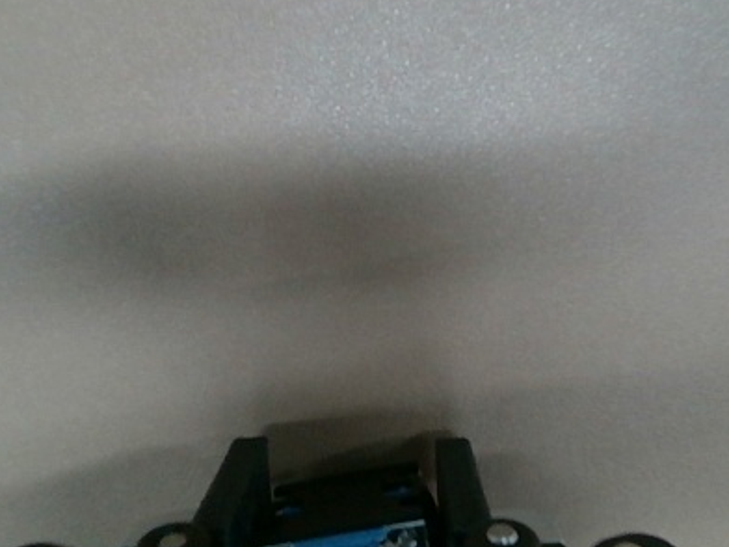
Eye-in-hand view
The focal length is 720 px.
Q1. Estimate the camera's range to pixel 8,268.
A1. 14.9 centimetres

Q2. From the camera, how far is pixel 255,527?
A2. 14.6 centimetres

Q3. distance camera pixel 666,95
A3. 13.9 centimetres

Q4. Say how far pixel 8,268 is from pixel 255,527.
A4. 7.2 centimetres

